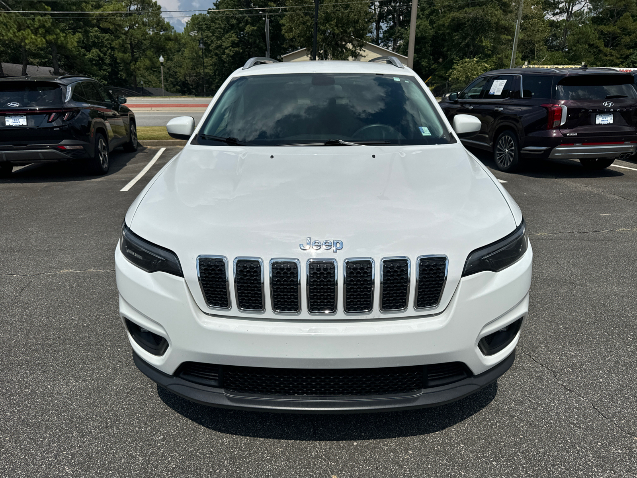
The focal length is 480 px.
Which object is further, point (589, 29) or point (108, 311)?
point (589, 29)

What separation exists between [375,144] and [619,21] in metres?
56.7

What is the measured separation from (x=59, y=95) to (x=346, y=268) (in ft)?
25.2

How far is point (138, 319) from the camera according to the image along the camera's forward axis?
7.00 ft

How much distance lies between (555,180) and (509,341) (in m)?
6.98

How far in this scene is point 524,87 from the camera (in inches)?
335

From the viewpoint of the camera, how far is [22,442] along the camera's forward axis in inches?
88.4

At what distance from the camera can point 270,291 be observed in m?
1.91

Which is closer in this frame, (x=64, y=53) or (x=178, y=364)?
(x=178, y=364)

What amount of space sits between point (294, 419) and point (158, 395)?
779 millimetres

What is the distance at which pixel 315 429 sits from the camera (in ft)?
7.65

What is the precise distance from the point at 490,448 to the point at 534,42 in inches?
2747

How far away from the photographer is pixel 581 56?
1933 inches

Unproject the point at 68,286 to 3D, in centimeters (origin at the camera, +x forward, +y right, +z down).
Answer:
(396, -208, 40)

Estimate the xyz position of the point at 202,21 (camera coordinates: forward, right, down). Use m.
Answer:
(64.00, -15.65, -29.18)

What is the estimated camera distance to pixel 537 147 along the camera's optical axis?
26.3ft

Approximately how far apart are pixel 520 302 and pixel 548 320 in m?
1.45

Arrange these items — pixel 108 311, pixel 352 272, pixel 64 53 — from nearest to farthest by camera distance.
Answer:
pixel 352 272 < pixel 108 311 < pixel 64 53

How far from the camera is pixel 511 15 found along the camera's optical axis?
59.8 metres

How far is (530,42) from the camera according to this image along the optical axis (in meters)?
61.4

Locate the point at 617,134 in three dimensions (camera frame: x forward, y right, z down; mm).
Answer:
(7859, 4937, -1718)

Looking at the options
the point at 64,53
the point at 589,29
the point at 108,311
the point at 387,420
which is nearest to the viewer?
the point at 387,420

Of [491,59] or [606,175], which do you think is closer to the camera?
[606,175]
